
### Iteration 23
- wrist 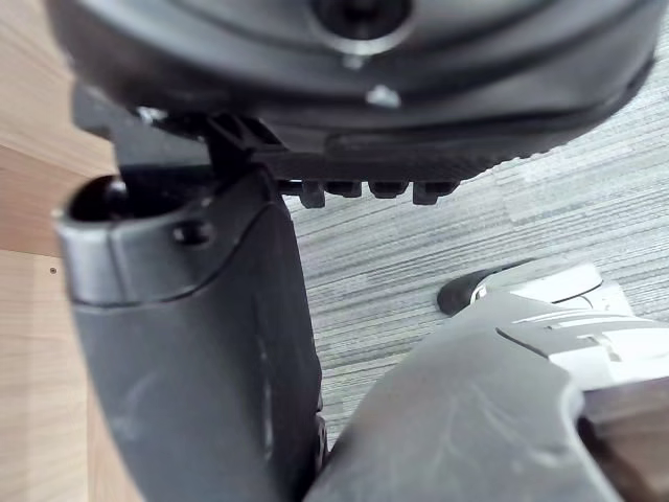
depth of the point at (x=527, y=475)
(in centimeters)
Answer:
4.2 centimeters.
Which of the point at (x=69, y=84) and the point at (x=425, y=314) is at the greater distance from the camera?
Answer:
The point at (x=425, y=314).

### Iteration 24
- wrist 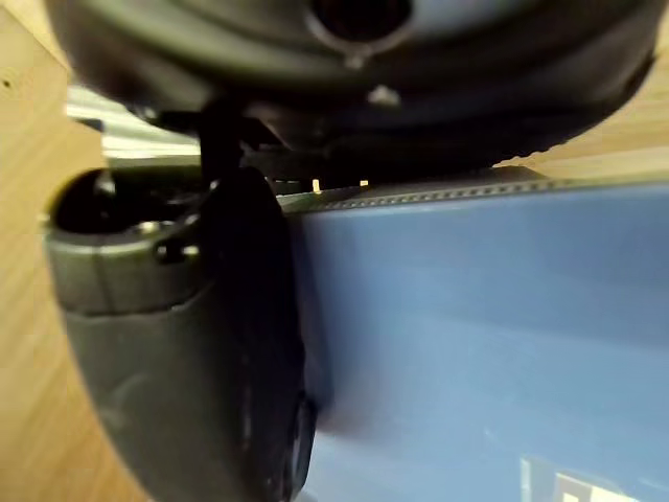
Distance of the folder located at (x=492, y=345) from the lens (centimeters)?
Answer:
6.2 centimeters.

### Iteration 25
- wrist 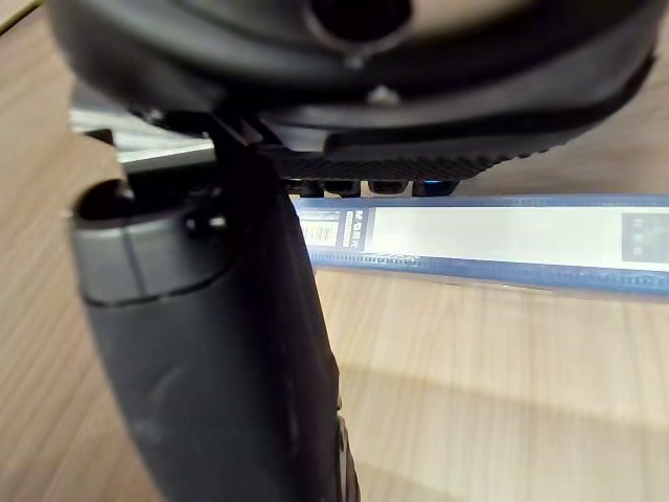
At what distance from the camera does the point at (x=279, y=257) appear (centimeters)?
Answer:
5.8 centimeters.
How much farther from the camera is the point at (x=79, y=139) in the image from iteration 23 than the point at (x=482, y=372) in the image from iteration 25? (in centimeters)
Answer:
25.4 centimeters.

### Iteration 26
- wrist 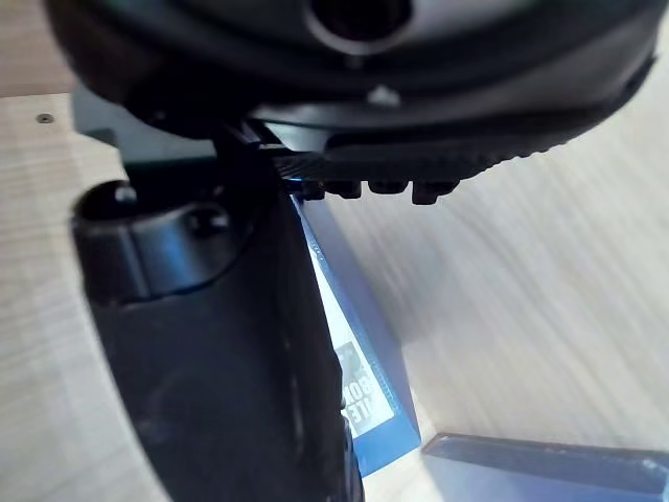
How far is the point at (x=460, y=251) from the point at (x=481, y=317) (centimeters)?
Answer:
5.8 centimeters.
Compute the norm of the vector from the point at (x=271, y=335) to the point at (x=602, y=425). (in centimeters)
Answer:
26.6 centimeters.
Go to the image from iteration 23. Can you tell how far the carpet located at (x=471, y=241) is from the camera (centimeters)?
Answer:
57.5 centimeters.
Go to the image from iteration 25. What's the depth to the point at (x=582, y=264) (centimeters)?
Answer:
14.4 centimeters.
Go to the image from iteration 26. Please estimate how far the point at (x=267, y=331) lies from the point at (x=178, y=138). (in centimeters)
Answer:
3.5 centimeters.
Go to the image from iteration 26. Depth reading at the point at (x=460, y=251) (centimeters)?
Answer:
25.9 centimeters.
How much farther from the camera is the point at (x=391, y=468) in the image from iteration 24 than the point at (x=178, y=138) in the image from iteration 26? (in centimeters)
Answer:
3.6 centimeters.
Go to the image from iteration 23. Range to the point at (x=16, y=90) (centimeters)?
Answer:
32.6 centimeters.
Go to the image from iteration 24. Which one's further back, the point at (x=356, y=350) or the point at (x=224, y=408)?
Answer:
The point at (x=356, y=350).
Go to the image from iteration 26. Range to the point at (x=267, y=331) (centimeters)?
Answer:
5.6 centimeters.
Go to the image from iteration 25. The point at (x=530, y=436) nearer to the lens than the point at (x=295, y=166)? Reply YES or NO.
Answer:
NO.
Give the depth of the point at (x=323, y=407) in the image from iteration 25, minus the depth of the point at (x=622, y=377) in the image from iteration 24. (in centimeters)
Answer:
2.0 centimeters.
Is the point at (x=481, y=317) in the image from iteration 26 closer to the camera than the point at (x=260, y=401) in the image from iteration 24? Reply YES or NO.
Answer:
NO.
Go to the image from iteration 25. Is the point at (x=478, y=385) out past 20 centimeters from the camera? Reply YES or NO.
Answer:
NO.
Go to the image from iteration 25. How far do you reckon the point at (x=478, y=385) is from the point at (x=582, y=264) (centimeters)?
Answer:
7.5 centimeters.
